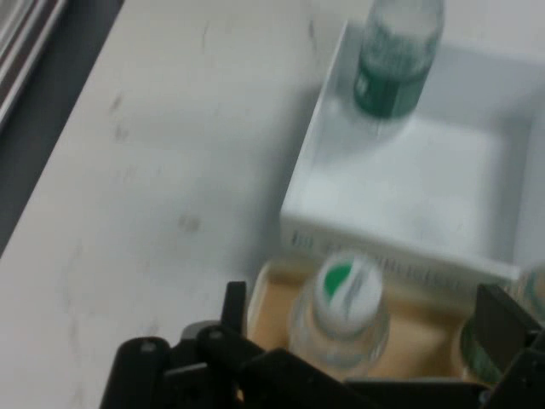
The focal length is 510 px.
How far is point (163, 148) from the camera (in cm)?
49.5
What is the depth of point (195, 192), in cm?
47.4
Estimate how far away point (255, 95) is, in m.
0.518
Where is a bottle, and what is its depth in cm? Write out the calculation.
Pixel: (404, 29)
Edges: (361, 50), (430, 63)
Size in pixels = sqrt((430 - 361)^2 + (63 - 50)^2) = 70 px
Physical size: about 5.7 cm
Distance from the camera = focal length * physical size / size in pixels = 510 * 5.7 / 70 = 41.5 cm
